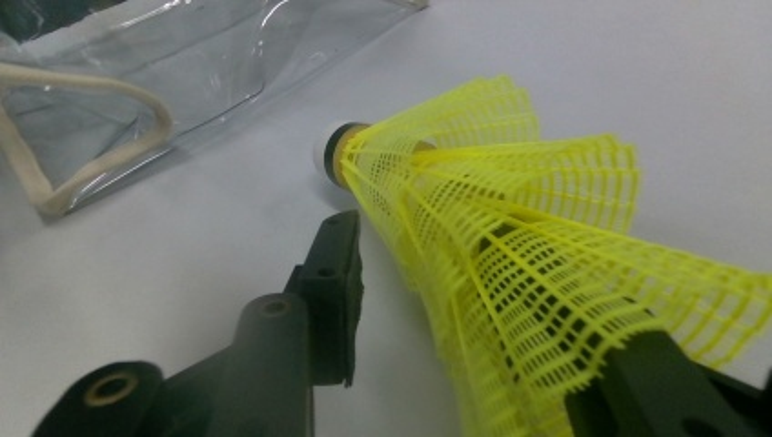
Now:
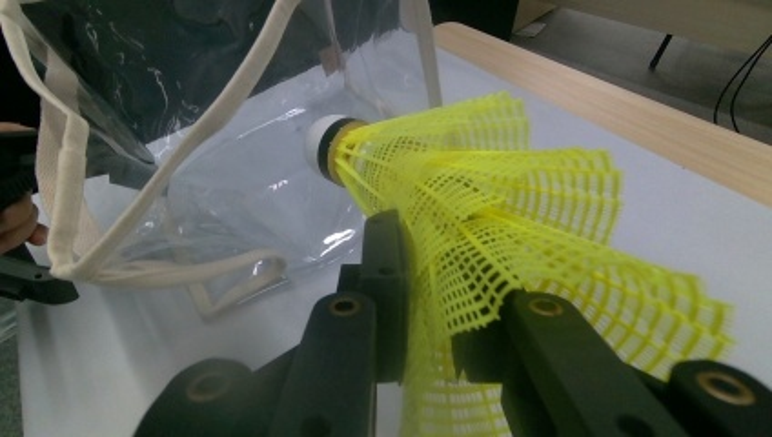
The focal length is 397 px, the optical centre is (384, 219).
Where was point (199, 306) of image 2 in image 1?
[31, 197]
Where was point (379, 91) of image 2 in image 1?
out of view
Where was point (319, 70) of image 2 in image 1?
out of view
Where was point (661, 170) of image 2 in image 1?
out of view
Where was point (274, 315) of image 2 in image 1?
[156, 194]
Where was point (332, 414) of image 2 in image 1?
on the gripper
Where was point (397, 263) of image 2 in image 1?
on the gripper
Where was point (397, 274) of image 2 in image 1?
on the gripper
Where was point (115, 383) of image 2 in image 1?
out of view
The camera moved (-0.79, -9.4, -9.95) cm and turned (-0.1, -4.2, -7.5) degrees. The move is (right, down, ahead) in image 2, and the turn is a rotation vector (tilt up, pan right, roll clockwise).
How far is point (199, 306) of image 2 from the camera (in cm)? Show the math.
In image 1: (31, 197)
Lens distortion: small
Without the rotation = (31, 197) rotated by (0.1, 4.2, 7.5) degrees = (85, 156)
Disparity in y = 156 - 306 = -150 px
Pixels from centre = 156 - 219 = -63 px
Depth = (focal length * move down - pixels from centre * move ahead) / disparity = (397 * (-9.4) - (-63) * (-9.95)) / (-150) = (-3731.8 - 626.85) / (-150) = -4358.65 / (-150) = 29.1 cm
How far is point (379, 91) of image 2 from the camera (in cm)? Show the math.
In image 1: out of view, so can't triangulate
Depth by eye ~ 44.9 cm
